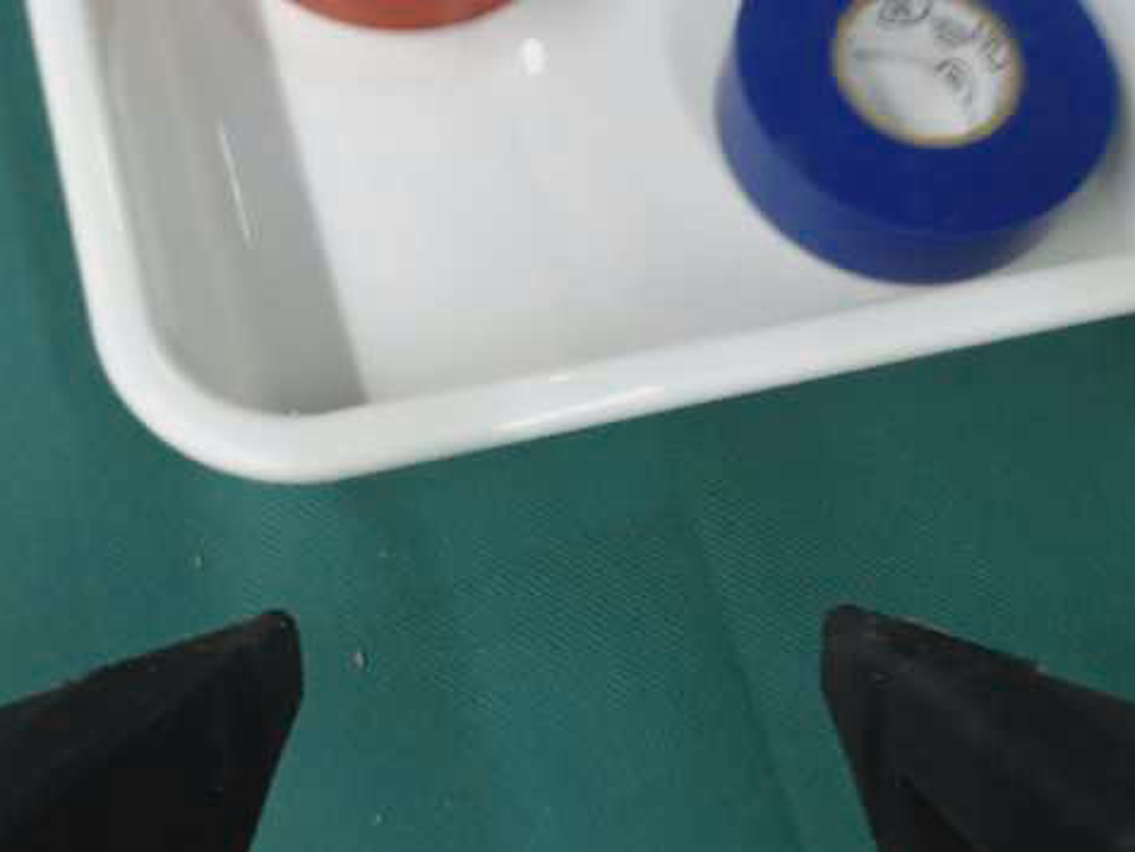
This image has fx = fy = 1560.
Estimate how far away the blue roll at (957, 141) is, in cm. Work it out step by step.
True span ≈ 7.3 cm
Endpoints: (721, 141), (1109, 141)
Span in pixels = 1109 - 721 = 388 px
Distance = focal length · true span / span in pixels = 1560 · 7.3 / 388 = 29.4 cm
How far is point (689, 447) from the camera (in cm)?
29.0
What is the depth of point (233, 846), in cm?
13.6
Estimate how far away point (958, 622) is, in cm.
28.4
